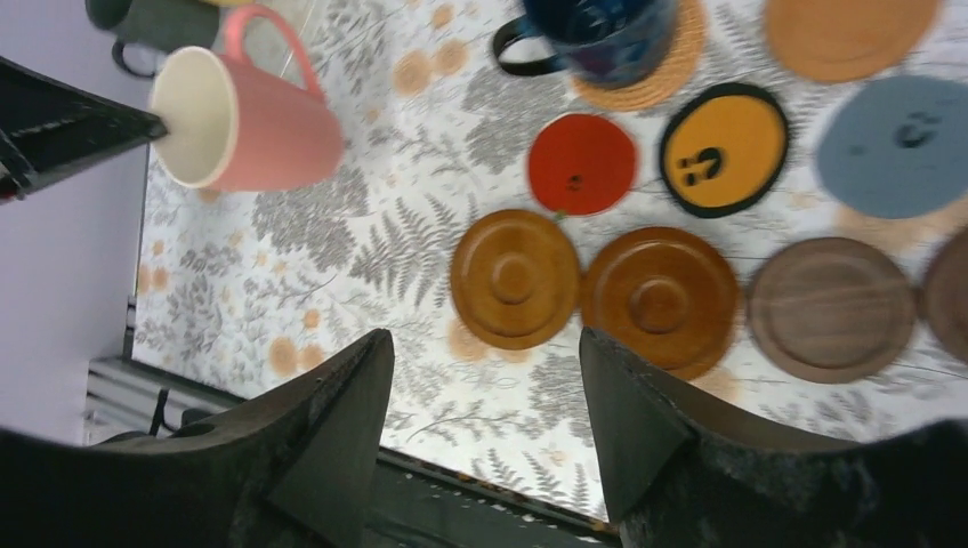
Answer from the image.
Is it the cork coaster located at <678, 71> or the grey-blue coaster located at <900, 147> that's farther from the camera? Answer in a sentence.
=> I think the cork coaster.
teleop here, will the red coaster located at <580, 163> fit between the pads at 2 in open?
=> nope
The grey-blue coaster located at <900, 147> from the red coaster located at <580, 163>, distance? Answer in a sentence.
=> I get 7.6 in.
